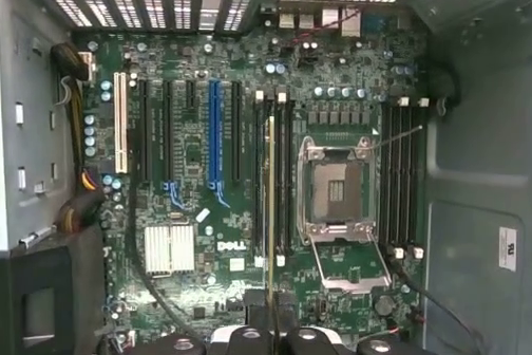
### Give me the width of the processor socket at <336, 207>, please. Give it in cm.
That'd be about 7.6 cm.

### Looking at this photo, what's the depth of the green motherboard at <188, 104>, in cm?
Looks like 36.5 cm.

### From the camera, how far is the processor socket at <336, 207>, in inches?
I'd say 15.5 in.

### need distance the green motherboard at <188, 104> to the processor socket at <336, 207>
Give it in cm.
Best guess: 16.8 cm.

